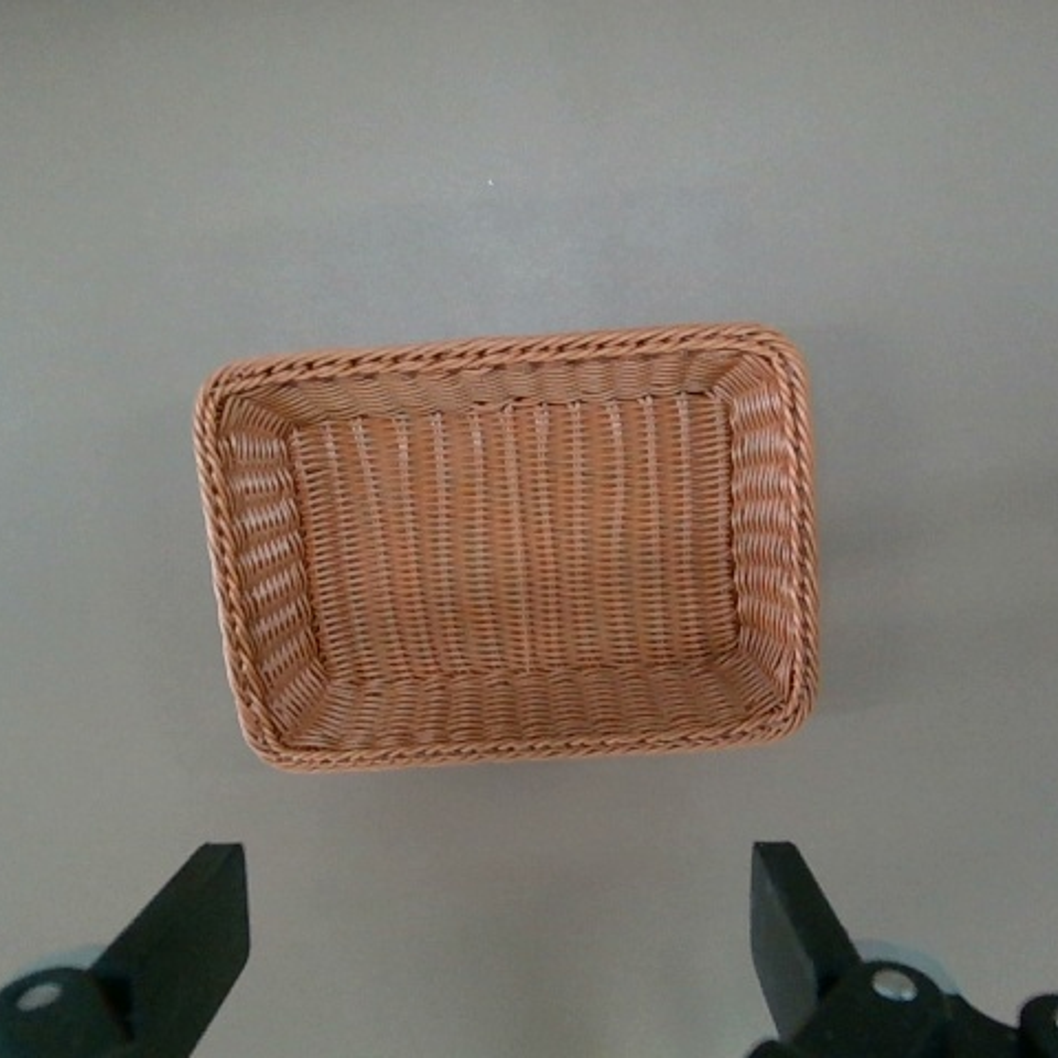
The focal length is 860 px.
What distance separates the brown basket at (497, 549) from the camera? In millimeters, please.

542mm

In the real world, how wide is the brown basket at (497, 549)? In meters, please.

0.241m

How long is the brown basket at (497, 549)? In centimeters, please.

33.9cm

